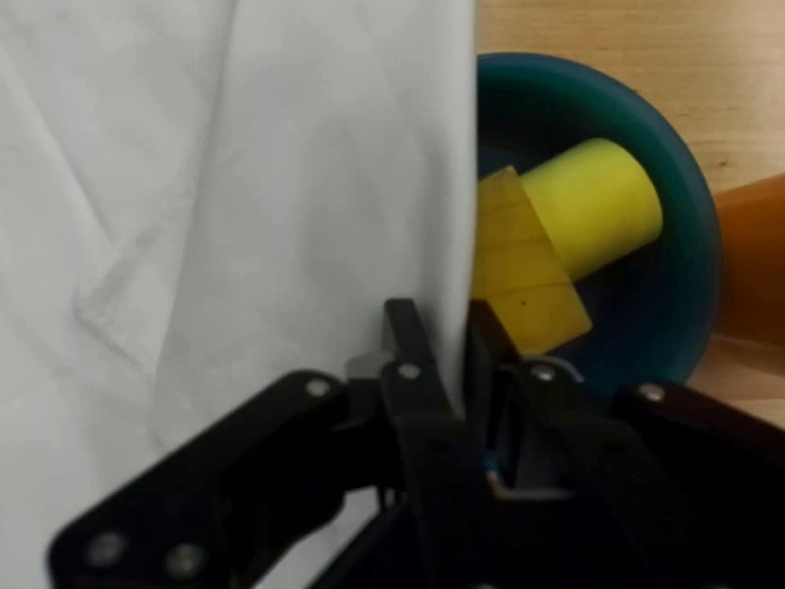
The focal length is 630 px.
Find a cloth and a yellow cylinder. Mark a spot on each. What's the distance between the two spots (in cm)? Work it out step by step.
Cloth: at (127, 163), depth ≈ 22.8 cm
Yellow cylinder: at (591, 191), depth ≈ 18.4 cm
Offset across the image ≈ 15.0 cm
Depth offset = 22.8 - 18.4 = 4.4 cm
Straight-line distance = √(offset across the image² + depth offset²) = √(15.0² + 4.4²) = 15.6 cm
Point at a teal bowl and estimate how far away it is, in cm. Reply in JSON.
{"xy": [553, 104], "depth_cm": 20.7}
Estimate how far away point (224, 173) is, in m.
0.20
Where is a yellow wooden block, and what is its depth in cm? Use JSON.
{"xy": [522, 279], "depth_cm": 17.3}
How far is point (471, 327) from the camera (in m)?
0.16
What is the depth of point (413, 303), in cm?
16.6
